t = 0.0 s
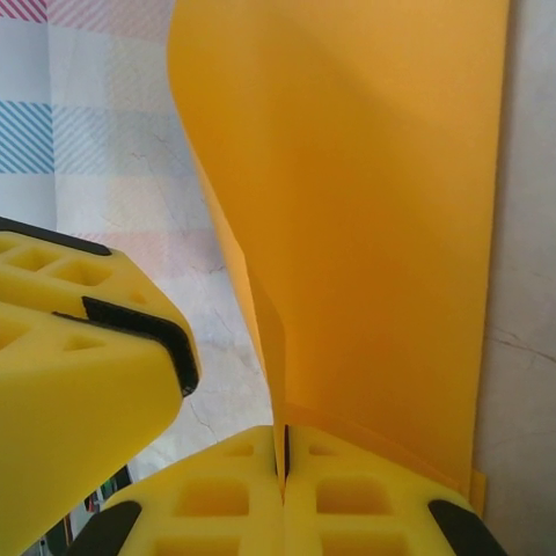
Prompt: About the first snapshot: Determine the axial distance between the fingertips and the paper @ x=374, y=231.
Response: In the gripper's forward direction, the gap from the tips to the paper @ x=374, y=231 measures 14 millimetres.

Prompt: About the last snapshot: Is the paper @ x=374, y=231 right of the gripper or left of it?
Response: Horizontally, the paper @ x=374, y=231 is offset from the gripper to the right.

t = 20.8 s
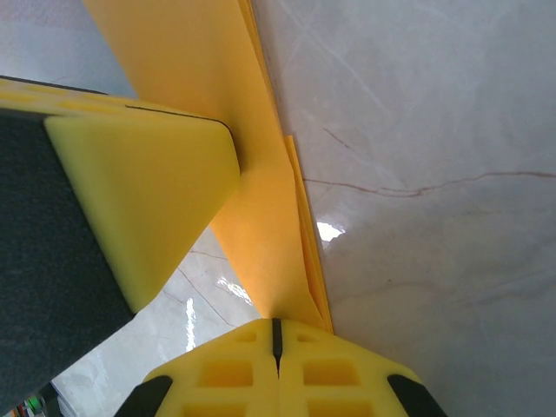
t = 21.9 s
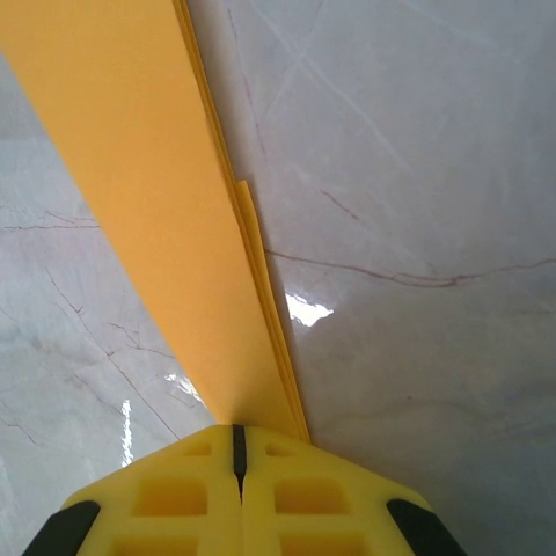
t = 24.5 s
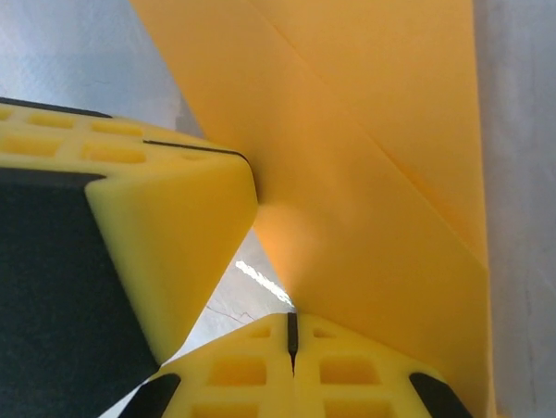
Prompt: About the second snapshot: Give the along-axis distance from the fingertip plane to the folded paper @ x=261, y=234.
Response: Projected onto the approach axis, the distance from the fingertips to the folded paper @ x=261, y=234 comes to 6 millimetres.

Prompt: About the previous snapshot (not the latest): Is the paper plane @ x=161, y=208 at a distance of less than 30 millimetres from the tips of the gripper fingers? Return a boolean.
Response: false

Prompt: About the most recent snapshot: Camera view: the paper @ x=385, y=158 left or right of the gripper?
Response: To center on the paper @ x=385, y=158, the arm must translate right.

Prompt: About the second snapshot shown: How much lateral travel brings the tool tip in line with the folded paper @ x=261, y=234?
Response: Laterally, the folded paper @ x=261, y=234 lies away from the gripper tips by 5 millimetres to the left.

